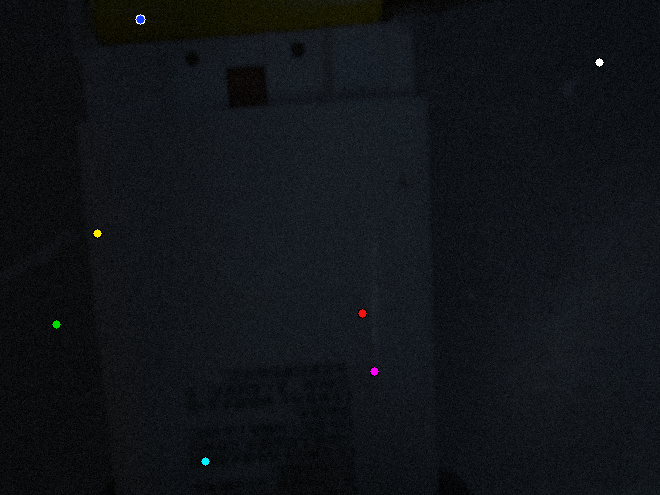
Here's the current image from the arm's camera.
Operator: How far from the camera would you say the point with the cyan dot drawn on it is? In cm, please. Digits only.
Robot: 7.8
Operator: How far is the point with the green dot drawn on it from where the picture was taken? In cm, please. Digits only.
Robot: 10.6
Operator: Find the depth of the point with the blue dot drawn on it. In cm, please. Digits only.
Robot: 6.9
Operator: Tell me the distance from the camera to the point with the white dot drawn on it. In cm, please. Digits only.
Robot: 8.3
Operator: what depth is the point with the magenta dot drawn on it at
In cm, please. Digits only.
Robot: 7.8
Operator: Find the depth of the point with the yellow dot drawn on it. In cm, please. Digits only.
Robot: 7.4
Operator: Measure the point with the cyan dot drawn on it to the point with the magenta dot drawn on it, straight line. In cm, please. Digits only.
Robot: 2.9
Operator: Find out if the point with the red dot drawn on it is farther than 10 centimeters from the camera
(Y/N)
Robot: N.
